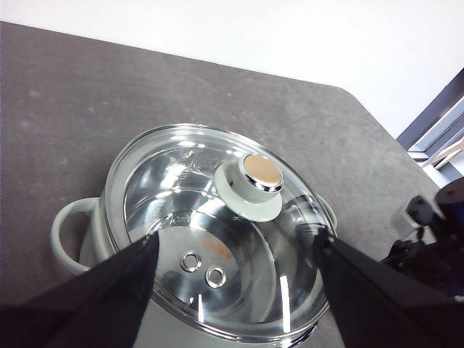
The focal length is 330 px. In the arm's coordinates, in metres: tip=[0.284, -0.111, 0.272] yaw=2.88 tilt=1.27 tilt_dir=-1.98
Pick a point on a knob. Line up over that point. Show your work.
Knob: pixel (257, 181)
Where the gripper would land: below the image
Error right in the image ≈ 0.047 m
Error up in the image ≈ 0.125 m
Image right, in the arm's axes = (cos(yaw), sin(yaw)) = (cos(2.88), sin(2.88)) = (-0.966, 0.259)
Image up, in the arm's axes = (-sin(yaw), cos(yaw)) = (-0.259, -0.966)
Move = error right · image right + error up · image up = 0.047 · (-0.966, 0.259) + 0.125 · (-0.259, -0.966) = (-0.078, -0.109) m
Goal = tip + move = (0.284, -0.111) + (-0.078, -0.109) = (0.206, -0.220) m
Distance to move = √((-0.078)² + (-0.109)²) = 0.134 m
Lined up already (within 0.02 m)? 0.134 ≥ 0.02, so no
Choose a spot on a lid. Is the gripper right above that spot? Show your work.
Lid: pixel (210, 225)
Where the gripper would land: below the image
Error right in the image ≈ 0.053 m
Error up in the image ≈ 0.191 m
Image right, in the arm's axes = (cos(yaw), sin(yaw)) = (cos(2.88), sin(2.88)) = (-0.966, 0.259)
Image up, in the arm's axes = (-sin(yaw), cos(yaw)) = (-0.259, -0.966)
Move = error right · image right + error up · image up = 0.053 · (-0.966, 0.259) + 0.191 · (-0.259, -0.966) = (-0.101, -0.171) m
Goal = tip + move = (0.284, -0.111) + (-0.101, -0.171) = (0.183, -0.282) m
Distance to move = √((-0.101)² + (-0.171)²) = 0.199 m
Lined up (within 0.02 m)? 0.199 ≥ 0.02, so no
